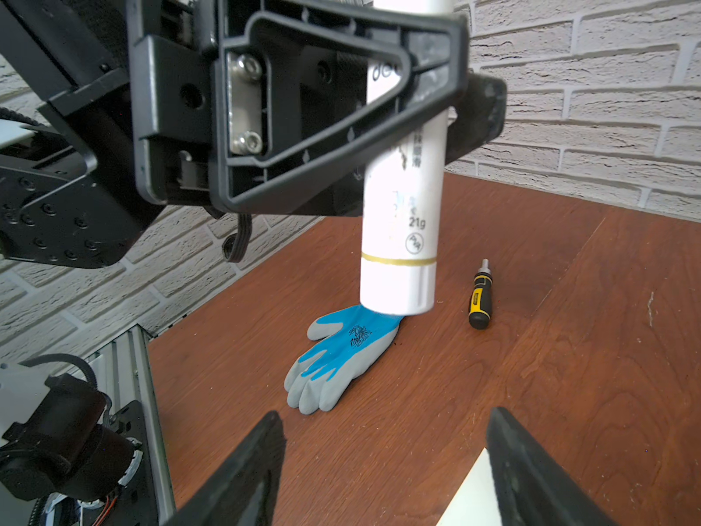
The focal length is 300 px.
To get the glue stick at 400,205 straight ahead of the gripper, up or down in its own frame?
Up

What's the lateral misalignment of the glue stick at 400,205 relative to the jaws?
Right 0.006m

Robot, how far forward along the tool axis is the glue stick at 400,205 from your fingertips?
0.019m

